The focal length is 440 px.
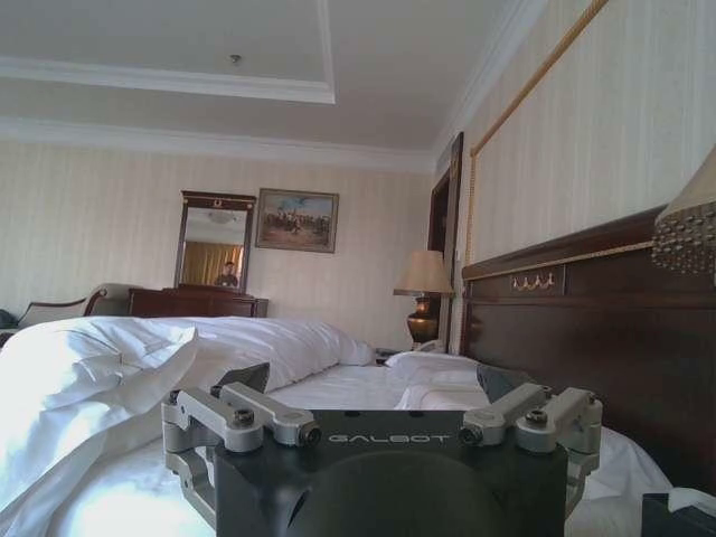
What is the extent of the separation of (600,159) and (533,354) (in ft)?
2.303

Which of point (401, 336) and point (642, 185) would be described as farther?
point (401, 336)

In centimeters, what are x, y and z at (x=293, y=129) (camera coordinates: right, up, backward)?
(-53.4, 128.0, -392.3)

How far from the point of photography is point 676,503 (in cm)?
59.1

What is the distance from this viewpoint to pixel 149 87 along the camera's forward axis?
333.5 cm

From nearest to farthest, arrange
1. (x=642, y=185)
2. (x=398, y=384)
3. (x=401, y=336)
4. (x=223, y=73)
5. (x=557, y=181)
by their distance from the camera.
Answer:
(x=642, y=185)
(x=557, y=181)
(x=398, y=384)
(x=223, y=73)
(x=401, y=336)

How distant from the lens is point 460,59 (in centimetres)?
268.1

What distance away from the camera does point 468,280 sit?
8.046 ft

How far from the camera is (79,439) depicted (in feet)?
2.389

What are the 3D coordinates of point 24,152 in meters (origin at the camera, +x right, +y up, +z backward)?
(-3.200, 1.160, -4.221)

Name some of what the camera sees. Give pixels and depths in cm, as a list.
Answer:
- duvet (90, 369): 68.7 cm

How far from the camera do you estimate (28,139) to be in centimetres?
423.5

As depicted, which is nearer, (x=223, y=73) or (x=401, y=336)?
(x=223, y=73)

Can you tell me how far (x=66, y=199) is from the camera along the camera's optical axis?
420.4 centimetres

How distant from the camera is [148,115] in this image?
3.852 m

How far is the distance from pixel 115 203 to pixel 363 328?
2674 mm

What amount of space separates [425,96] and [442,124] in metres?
0.499

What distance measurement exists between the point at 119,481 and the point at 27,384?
232 millimetres
